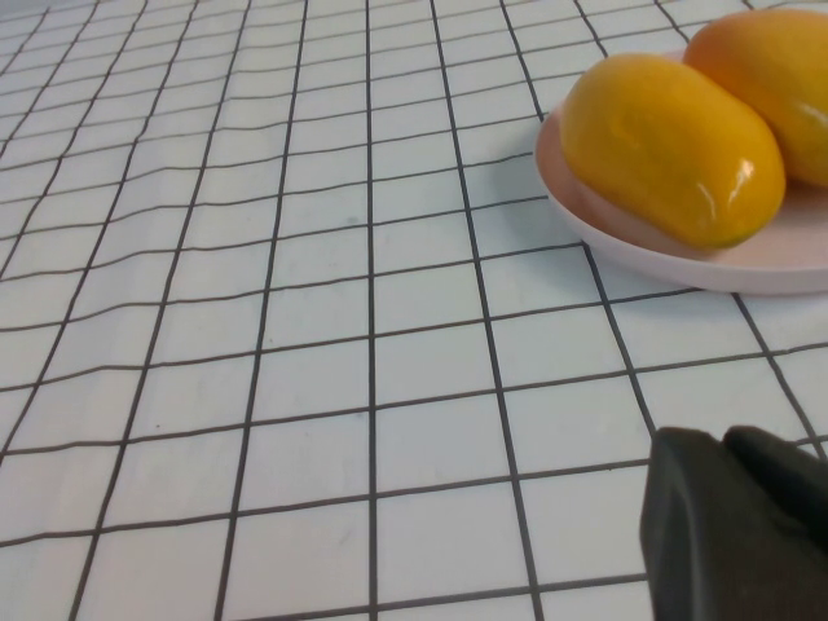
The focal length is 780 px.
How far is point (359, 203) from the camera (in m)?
0.391
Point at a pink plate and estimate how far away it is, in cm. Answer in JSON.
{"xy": [783, 261], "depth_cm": 31.0}
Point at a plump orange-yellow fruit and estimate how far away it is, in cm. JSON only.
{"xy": [653, 136], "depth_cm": 30.2}
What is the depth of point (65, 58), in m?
0.596
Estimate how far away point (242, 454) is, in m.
0.284
